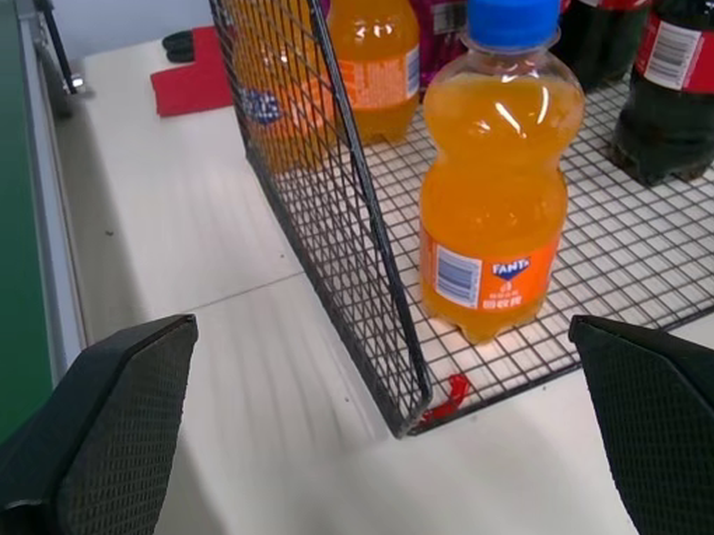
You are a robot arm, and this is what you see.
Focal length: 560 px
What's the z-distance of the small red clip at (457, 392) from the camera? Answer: It's roughly 262 millimetres from the lens.
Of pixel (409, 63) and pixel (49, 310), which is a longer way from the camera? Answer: Pixel (409, 63), by depth.
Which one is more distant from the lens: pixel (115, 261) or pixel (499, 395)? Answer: Pixel (115, 261) is further.
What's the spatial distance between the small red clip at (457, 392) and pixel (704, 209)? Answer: I get 207 millimetres.
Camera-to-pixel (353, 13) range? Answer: Around 336 millimetres.
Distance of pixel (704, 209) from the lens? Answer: Somewhere near 345 millimetres.
